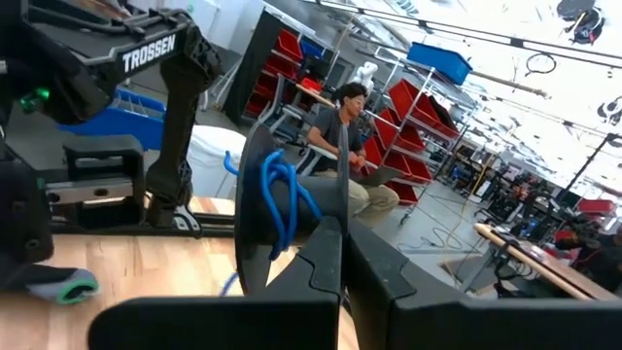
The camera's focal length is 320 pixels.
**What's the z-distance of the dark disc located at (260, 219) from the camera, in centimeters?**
11.6 cm.

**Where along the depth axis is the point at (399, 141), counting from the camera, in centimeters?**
321.8 cm.

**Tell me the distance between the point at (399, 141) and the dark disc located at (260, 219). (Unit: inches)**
128.2 in.

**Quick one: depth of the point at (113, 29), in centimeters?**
29.4 cm.

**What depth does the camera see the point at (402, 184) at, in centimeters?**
373.7 cm.

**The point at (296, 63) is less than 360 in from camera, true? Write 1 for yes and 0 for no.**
1

